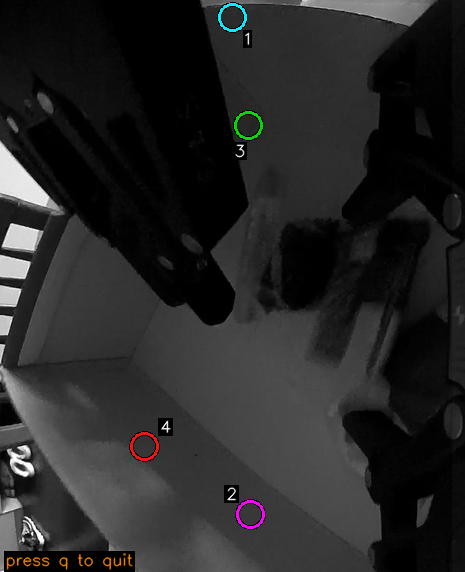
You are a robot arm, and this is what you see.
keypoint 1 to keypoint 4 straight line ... 21.7 centimetres.
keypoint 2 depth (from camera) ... 16.2 centimetres.
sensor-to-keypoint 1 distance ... 12.6 centimetres.
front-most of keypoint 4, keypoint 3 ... Keypoint 4.
